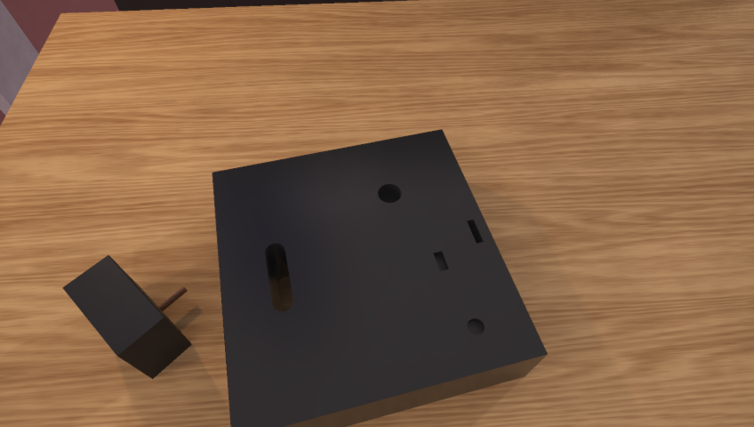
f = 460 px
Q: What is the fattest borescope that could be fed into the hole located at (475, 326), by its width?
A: 1.0 centimetres
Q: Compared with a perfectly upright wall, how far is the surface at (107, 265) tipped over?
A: 90°
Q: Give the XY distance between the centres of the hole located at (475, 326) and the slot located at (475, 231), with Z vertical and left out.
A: 6.5 centimetres
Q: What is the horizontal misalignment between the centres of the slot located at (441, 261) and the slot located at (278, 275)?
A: 10.1 centimetres
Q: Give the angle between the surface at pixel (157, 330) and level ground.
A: 90°
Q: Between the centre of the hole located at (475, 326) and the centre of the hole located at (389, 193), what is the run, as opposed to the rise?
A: 10.7 centimetres
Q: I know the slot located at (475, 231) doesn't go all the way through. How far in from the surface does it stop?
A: 1.0 centimetres
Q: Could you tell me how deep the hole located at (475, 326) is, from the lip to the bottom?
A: 0.5 centimetres
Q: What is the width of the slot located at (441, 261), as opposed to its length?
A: 0.6 centimetres
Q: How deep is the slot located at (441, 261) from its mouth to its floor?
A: 0.5 centimetres
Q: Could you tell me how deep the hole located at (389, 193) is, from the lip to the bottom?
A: 1.1 centimetres
